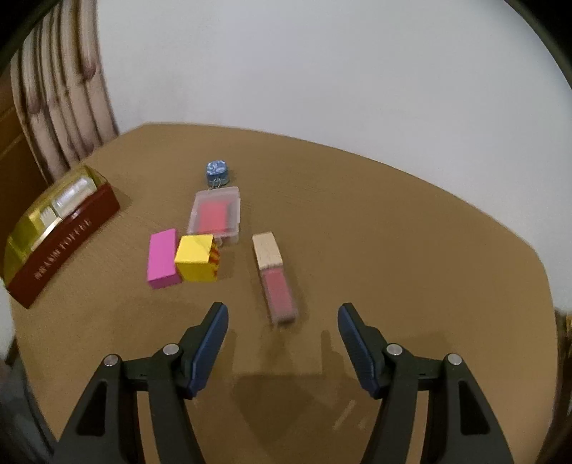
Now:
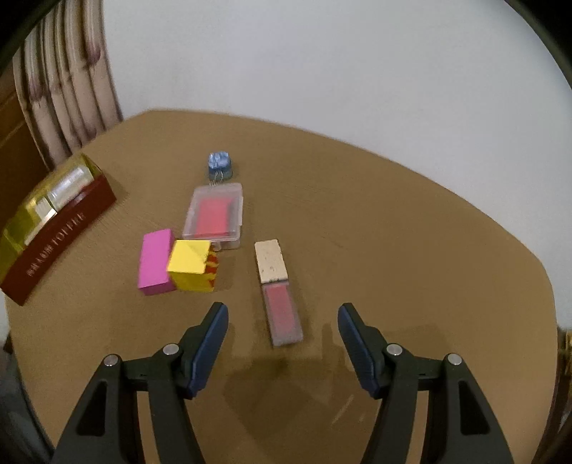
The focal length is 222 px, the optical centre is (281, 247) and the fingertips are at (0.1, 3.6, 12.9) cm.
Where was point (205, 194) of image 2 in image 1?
[205, 197]
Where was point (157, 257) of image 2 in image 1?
[164, 252]
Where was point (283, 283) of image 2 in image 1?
[279, 269]
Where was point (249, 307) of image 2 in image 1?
[249, 297]
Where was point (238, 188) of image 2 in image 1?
[235, 192]
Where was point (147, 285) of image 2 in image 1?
[155, 278]
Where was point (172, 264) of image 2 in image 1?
[179, 255]
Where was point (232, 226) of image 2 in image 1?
[232, 224]
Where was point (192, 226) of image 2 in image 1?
[195, 225]
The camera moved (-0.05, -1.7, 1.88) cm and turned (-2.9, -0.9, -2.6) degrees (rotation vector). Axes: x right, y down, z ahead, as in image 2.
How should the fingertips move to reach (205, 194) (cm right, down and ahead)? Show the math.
Same point in image 1: (205, 197)
Lens distortion: small
With the camera's turn undone = (205, 197) rotated by (2.9, 0.9, 2.6) degrees = (211, 182)
Parallax in y = 182 − 194 = -12 px
Pixels from centre = 182 − 247 = -65 px
Depth = (focal length × move down − pixels from centre × move ahead) / parallax = (222 × (-1.7) − (-65) × 1.88) / (-12) = (-377.4 − (-122.2)) / (-12) = -255.2 / (-12) = 21.3 cm
Right of the camera ≈ -7.9 cm
Down from the camera ≈ -5.5 cm
Offset = (right, down, depth) − fingertips = (-7.9, -5.5, 21.3) − (0.1, 3.6, 12.9) = (-8.0, -9.1, 8.4) cm
Between the fingers? no
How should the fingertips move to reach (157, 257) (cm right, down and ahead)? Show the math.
Same point in image 1: (164, 252)
Lens distortion: large, but it mostly cancels out here
With the camera's turn undone = (164, 252) rotated by (2.9, 0.9, 2.6) degrees = (168, 236)
Parallax in y = 236 − 257 = -21 px
Pixels from centre = 236 − 247 = -11 px
Depth = (focal length × move down − pixels from centre × move ahead) / parallax = (222 × (-1.7) − (-11) × 1.88) / (-21) = (-377.4 − (-20.68)) / (-21) = -356.72 / (-21) = 17.0 cm
Right of the camera ≈ -10.8 cm
Down from the camera ≈ 0.8 cm
Offset = (right, down, depth) − fingertips = (-10.8, 0.8, 17.0) − (0.1, 3.6, 12.9) = (-10.9, -2.8, 4.1) cm
Between the fingers? no
